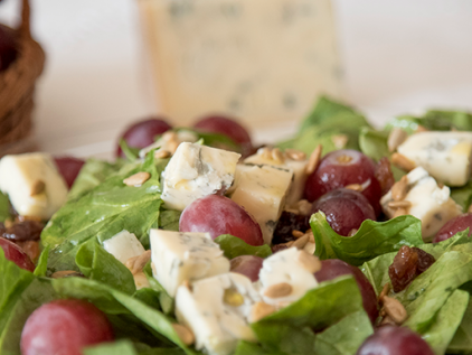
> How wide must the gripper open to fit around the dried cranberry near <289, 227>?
roughly 0.007 metres
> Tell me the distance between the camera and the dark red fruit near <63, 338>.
roughly 0.216 metres
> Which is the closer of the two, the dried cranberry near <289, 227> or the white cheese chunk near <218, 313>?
the white cheese chunk
